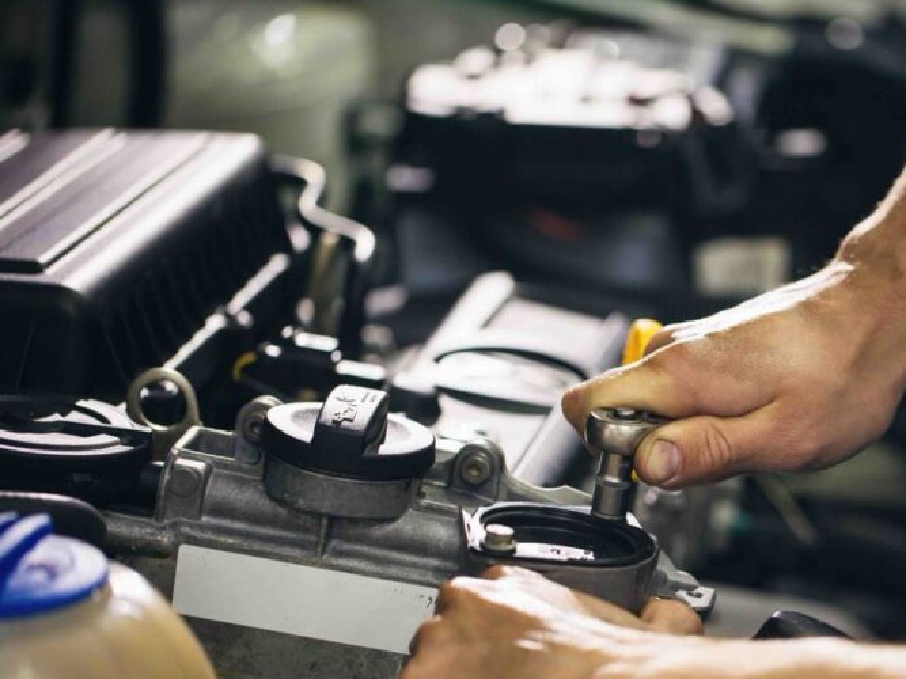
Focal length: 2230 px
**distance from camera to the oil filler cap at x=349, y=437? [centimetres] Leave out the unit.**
85.2

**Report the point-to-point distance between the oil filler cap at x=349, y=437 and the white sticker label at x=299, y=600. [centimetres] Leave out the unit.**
7.0

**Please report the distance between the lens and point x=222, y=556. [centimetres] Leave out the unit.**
87.4

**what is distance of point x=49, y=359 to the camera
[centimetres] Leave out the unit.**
92.9

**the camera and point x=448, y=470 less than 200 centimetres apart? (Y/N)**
Y.

